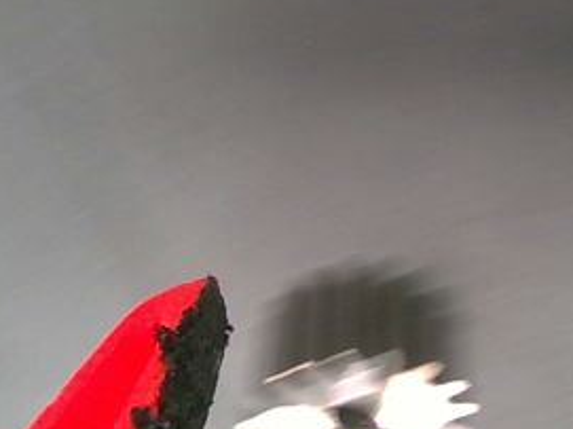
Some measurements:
The camera sees the surface at (149, 121) at a depth of 15.1cm.
The camera sees the surface at (286, 206) at a depth of 16.2cm.
The camera sees the surface at (413, 427) at a depth of 17.0cm.
The camera sees the surface at (316, 79) at a depth of 14.1cm.
